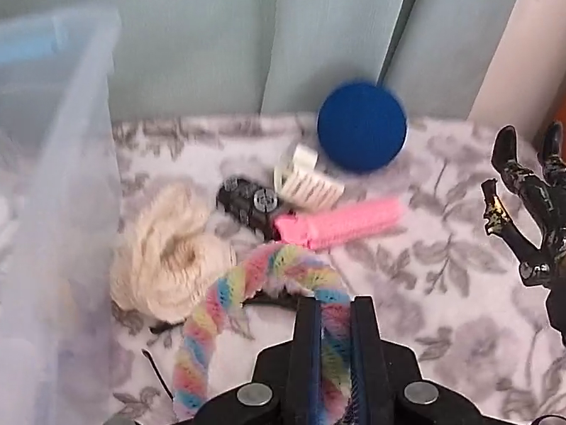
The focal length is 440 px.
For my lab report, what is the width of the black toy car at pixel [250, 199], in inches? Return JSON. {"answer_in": 1.4}
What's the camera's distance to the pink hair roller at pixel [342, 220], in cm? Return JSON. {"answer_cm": 33.3}
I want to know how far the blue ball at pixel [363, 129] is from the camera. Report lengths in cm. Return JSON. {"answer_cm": 37.1}
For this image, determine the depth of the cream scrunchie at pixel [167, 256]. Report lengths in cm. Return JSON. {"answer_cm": 26.6}
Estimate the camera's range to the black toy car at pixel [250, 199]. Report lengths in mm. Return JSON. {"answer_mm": 332}
